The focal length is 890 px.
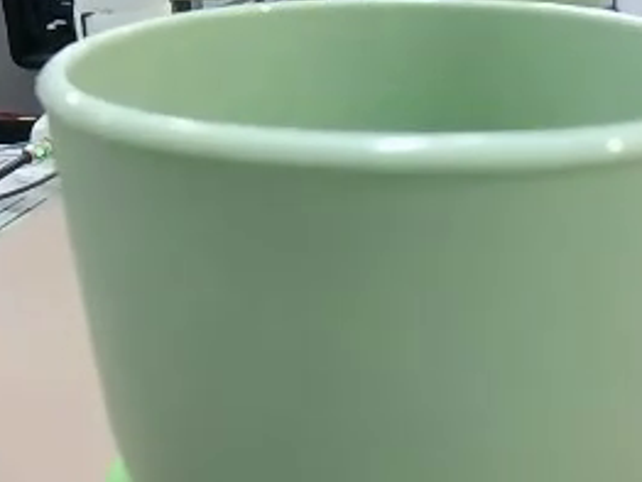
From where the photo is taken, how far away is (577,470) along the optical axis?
2.90 inches

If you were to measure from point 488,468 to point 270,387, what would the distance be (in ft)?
0.06

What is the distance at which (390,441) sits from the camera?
0.07 m

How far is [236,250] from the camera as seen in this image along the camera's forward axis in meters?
0.07

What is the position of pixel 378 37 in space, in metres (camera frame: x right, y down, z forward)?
(0.008, -0.029, 0.124)

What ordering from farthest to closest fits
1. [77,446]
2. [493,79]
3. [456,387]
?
[77,446] > [493,79] > [456,387]

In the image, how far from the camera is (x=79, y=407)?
1.103 feet

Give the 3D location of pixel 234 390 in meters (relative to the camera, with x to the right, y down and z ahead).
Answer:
(-0.007, 0.012, 0.071)

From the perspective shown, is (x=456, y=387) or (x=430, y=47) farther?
(x=430, y=47)

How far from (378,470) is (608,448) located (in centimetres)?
2.1

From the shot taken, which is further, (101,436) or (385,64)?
(101,436)

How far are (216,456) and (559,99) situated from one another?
71 mm

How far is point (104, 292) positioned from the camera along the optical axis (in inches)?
3.05

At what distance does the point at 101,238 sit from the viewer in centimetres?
7.3

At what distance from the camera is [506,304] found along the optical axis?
6.3 cm

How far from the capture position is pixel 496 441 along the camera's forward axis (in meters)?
0.07

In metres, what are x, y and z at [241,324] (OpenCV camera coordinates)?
(-0.006, 0.006, 0.068)

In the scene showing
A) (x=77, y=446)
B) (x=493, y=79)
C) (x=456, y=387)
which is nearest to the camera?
(x=456, y=387)

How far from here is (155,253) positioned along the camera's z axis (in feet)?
0.23

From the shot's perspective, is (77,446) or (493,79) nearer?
(493,79)

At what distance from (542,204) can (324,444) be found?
0.03 m

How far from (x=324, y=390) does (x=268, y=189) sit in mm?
17
